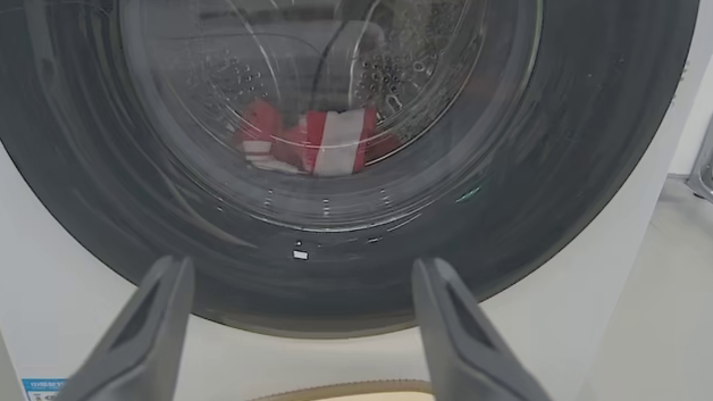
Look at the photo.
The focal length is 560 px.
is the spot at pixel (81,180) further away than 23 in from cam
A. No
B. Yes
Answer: A.
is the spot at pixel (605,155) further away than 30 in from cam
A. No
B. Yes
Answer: A.
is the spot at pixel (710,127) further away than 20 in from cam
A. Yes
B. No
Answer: A.
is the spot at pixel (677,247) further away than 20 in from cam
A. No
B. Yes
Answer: B.
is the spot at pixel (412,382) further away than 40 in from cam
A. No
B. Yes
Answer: A.
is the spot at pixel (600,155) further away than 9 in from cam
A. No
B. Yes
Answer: B.
